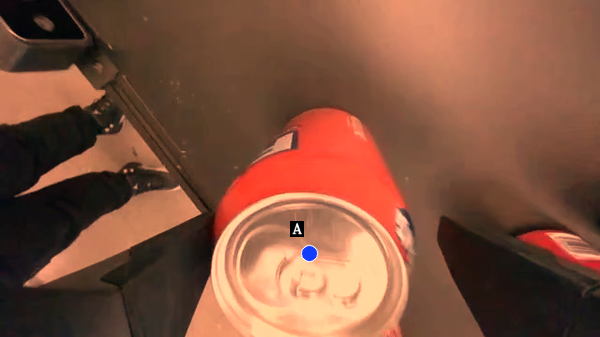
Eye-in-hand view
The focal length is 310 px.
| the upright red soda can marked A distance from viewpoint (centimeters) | 8.5 |
